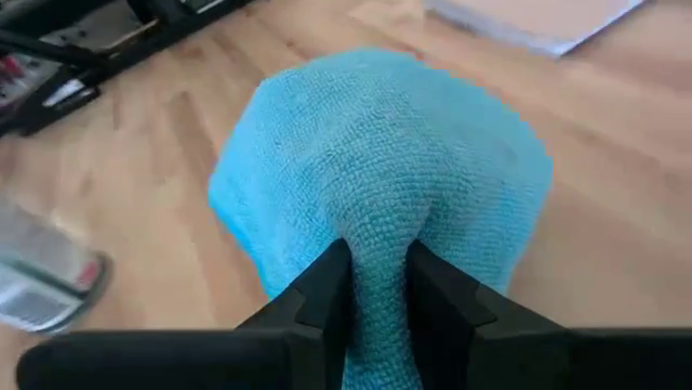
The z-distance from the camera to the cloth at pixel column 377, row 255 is 95 millimeters.
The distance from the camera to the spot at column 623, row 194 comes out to 198 millimeters.
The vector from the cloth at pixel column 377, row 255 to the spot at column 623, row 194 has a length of 183 millimeters.
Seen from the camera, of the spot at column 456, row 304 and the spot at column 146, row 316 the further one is the spot at column 146, row 316.
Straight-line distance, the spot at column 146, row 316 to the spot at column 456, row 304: 242 millimeters.
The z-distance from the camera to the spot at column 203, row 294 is 237 millimeters.
